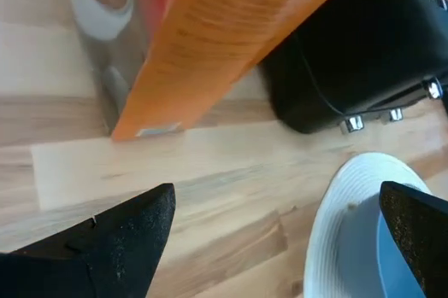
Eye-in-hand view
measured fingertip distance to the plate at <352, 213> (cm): 21
